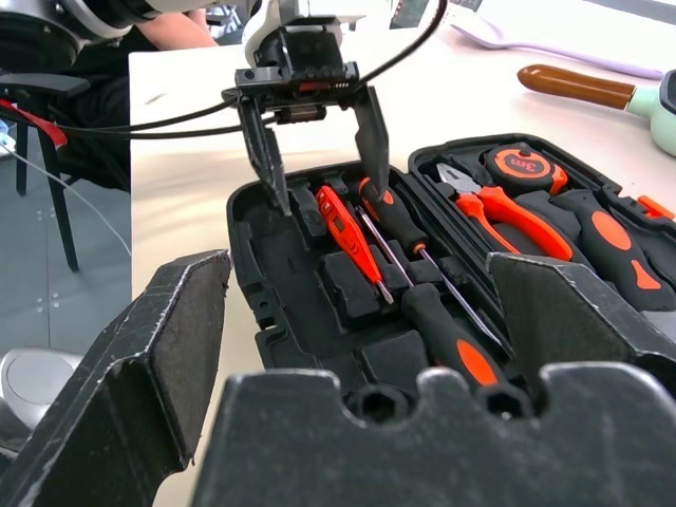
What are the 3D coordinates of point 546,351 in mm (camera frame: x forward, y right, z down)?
(78, 39, 19)

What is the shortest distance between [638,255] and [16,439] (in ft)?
1.421

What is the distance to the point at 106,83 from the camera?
2.934 ft

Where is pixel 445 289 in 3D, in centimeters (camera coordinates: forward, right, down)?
(26.0, 6.8, 2.6)

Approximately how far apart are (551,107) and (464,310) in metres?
0.371

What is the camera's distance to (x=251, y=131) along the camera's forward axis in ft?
0.838

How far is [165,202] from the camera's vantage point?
346 mm

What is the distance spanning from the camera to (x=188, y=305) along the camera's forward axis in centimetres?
7.2

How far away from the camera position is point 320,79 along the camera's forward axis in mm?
258

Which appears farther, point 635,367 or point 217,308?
point 217,308

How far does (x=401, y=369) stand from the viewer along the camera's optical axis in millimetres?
211

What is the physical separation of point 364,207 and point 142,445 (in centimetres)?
27.9

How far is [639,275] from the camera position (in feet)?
0.837

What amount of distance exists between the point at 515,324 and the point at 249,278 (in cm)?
18.1

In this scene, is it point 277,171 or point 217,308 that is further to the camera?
point 277,171

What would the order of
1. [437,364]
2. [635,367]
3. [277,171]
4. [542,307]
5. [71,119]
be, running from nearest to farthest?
[635,367] → [542,307] → [437,364] → [277,171] → [71,119]

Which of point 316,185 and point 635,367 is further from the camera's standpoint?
point 316,185

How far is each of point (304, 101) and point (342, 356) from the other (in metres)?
0.166

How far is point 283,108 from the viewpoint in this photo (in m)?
0.277

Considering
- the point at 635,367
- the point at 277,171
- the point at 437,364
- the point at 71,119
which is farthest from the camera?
the point at 71,119

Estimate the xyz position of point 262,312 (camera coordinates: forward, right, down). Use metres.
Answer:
(0.227, -0.039, 0.035)

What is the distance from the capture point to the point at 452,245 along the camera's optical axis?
0.279 m

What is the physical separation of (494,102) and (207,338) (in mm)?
514
